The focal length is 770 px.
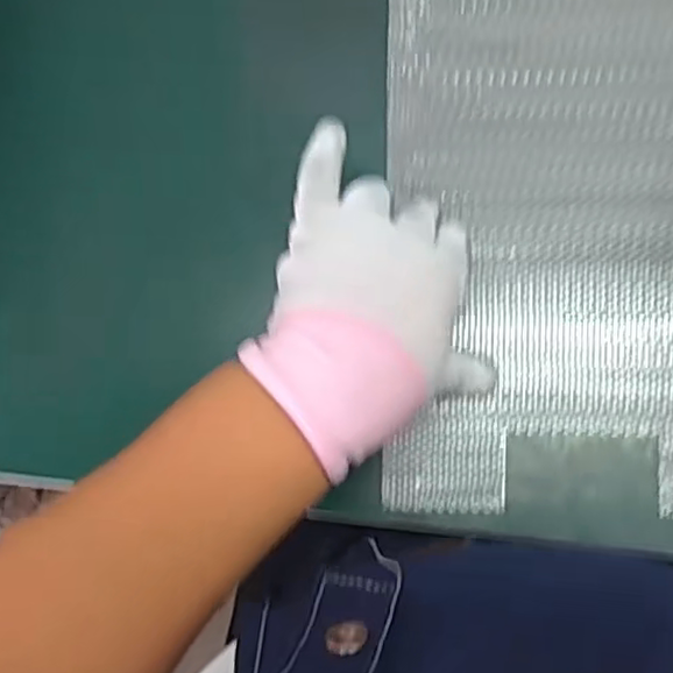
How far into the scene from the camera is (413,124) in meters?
0.42

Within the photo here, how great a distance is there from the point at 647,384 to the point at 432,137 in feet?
0.56

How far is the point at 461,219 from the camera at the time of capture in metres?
0.41

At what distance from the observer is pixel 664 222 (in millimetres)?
398

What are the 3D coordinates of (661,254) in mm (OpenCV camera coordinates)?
(166, -41, 397)

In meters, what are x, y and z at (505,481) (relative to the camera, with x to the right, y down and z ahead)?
(0.088, 0.076, 0.392)

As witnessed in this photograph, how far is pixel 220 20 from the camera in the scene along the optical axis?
44.1cm

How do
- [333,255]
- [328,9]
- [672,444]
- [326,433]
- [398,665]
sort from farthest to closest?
[328,9]
[672,444]
[333,255]
[326,433]
[398,665]

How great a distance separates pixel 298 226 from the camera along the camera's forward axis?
35.4 centimetres

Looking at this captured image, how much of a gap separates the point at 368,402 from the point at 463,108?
0.19 meters

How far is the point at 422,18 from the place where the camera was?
425mm

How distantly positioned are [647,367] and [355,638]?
225 mm

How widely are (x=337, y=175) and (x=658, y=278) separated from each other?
17.3 centimetres

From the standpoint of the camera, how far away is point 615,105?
410mm

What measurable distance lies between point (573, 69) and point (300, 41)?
147mm

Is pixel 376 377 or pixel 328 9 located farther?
pixel 328 9

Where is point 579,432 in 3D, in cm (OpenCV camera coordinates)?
(12.4, 5.0, 39.0)

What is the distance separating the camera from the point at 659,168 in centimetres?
40.3

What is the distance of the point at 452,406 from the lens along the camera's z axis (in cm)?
39.8

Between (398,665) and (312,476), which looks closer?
(398,665)

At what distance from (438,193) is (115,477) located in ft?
0.73

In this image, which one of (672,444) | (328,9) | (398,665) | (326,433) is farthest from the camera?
(328,9)
